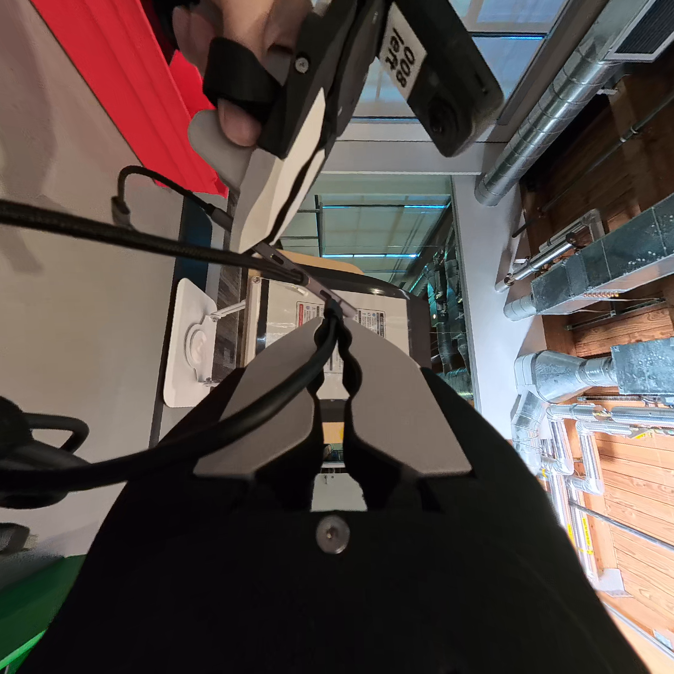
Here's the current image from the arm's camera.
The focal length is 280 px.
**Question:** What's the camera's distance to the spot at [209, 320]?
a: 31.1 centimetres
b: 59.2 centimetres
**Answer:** b

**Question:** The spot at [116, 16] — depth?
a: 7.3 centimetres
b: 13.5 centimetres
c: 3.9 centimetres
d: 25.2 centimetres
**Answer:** d

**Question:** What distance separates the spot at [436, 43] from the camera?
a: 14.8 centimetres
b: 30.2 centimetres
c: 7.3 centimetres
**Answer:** a

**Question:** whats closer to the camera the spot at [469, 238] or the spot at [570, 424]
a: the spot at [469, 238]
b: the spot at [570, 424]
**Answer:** b

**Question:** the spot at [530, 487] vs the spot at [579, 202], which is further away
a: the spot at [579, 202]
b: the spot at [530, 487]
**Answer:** a

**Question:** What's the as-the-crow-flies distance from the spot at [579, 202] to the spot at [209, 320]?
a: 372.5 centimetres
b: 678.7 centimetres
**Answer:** a

